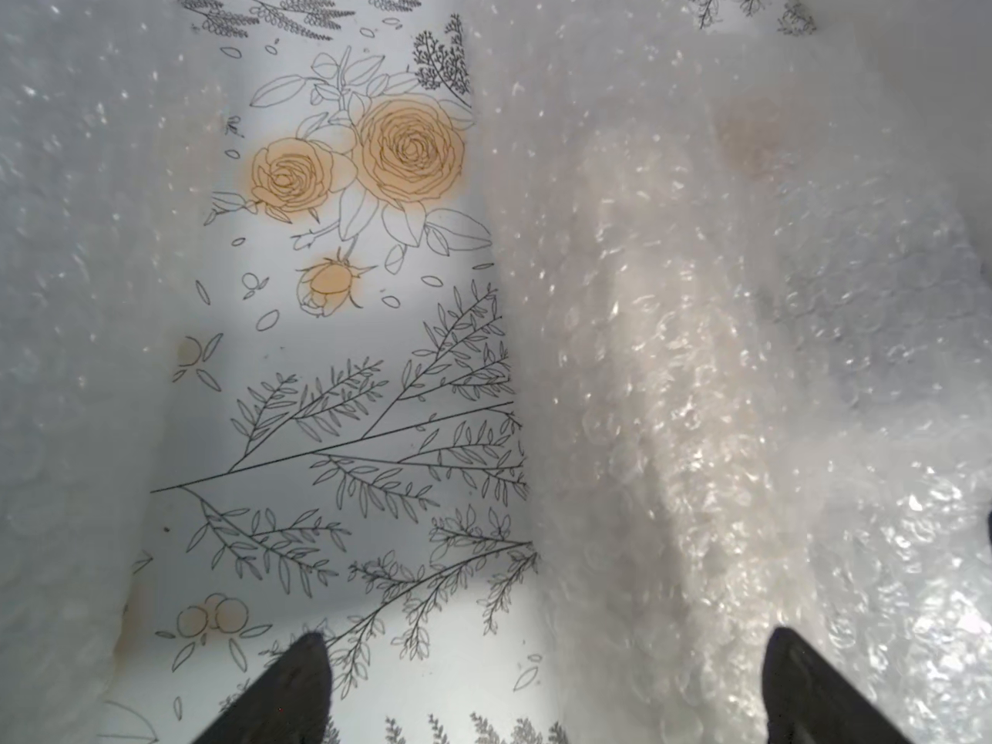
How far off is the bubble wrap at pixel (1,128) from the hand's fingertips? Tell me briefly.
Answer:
It's 5.7 inches.
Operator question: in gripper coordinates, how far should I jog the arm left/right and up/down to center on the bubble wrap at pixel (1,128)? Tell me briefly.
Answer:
Move 4.3 inches left and 3.1 inches up.
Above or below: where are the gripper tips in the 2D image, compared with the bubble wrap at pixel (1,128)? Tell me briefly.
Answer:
In the 2D image, the gripper tips are below the bubble wrap at pixel (1,128).
